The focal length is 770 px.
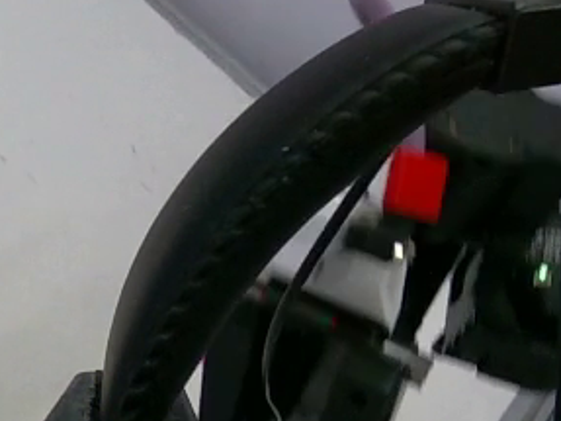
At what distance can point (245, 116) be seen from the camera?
110mm

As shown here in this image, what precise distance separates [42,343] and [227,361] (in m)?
0.316

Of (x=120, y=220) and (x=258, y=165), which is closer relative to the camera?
(x=258, y=165)

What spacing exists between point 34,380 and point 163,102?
1.097 feet

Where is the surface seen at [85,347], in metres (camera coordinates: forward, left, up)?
(0.574, 0.151, -0.105)

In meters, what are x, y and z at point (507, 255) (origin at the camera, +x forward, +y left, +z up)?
(0.336, -0.093, -0.020)

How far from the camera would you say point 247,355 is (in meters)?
0.286

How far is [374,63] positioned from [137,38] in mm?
747

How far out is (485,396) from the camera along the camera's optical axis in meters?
0.718

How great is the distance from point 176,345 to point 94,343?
0.503m

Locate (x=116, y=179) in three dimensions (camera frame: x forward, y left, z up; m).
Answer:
(0.688, 0.148, 0.028)

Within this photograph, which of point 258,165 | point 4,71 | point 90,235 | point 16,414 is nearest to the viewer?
point 258,165

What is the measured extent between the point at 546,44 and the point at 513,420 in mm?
666

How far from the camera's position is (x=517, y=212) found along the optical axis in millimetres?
322

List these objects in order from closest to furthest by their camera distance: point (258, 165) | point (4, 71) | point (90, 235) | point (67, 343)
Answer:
point (258, 165)
point (67, 343)
point (90, 235)
point (4, 71)

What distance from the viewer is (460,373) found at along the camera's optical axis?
0.722 m

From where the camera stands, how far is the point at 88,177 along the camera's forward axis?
0.676 metres

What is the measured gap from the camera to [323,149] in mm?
100

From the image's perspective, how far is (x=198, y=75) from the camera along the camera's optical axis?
818 mm

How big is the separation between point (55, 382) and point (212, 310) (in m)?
0.484

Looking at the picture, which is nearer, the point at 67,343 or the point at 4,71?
the point at 67,343

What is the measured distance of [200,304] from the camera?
0.101m

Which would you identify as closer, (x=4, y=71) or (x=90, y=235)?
(x=90, y=235)
